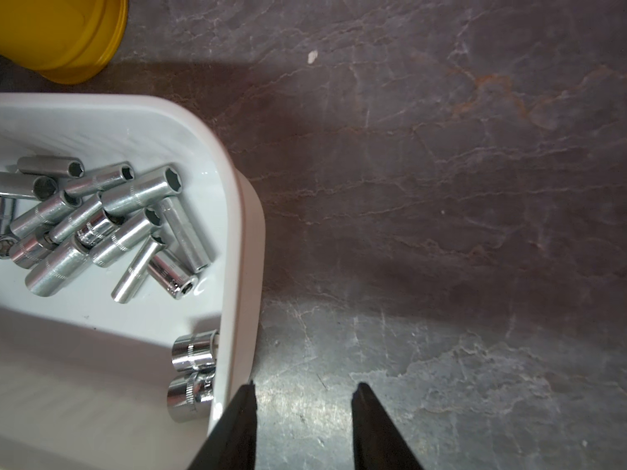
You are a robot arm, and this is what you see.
Which side of the white storage box at <38, 380> do I nudge, right or left, so it ends up farther from the middle of the image? Return JSON. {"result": "right"}
Is the right half of the image free of the part of the white storage box at <38, 380>? Return JSON. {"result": "yes"}
